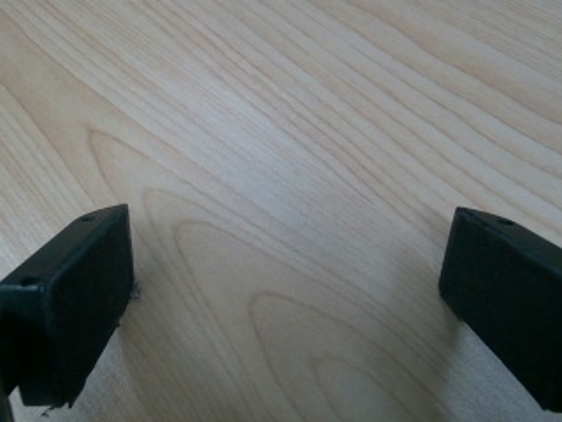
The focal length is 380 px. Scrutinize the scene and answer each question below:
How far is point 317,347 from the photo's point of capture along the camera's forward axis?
0.09 meters

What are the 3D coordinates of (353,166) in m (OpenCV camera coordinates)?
(0.022, -0.014, 0.119)

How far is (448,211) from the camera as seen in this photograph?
114 millimetres

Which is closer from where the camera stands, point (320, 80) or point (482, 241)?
point (482, 241)

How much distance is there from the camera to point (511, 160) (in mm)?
124

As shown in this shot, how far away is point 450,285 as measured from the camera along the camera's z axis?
9.7 cm

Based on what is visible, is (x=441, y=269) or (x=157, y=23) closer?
(x=441, y=269)

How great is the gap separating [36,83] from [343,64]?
110 millimetres

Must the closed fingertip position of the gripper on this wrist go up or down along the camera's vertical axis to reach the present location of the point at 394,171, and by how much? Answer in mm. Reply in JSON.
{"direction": "up", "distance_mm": 18}

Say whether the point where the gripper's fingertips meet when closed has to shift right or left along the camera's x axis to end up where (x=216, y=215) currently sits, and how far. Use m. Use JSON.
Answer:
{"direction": "left", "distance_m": 0.018}

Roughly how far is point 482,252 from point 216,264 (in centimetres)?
6.1

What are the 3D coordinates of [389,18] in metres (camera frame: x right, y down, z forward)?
(0.042, -0.076, 0.154)

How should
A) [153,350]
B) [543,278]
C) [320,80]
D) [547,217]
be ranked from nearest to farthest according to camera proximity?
1. [543,278]
2. [153,350]
3. [547,217]
4. [320,80]

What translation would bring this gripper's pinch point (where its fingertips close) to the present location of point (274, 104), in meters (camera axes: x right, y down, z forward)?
(-0.001, -0.042, 0.016)

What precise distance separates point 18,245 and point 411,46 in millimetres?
148

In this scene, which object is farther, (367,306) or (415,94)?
(415,94)

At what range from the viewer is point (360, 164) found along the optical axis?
0.12 meters

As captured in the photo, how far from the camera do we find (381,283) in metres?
0.10

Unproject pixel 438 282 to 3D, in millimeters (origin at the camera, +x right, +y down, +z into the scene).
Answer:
(41, 19, 104)

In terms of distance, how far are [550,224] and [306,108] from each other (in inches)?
3.12

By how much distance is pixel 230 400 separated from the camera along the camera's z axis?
0.283ft

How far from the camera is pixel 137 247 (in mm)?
102

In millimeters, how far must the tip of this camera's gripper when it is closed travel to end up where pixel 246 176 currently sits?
19

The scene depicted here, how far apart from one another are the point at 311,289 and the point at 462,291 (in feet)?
0.11

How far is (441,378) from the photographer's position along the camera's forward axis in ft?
0.30

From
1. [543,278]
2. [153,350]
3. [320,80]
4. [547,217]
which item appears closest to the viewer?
[543,278]

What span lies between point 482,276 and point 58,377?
80mm
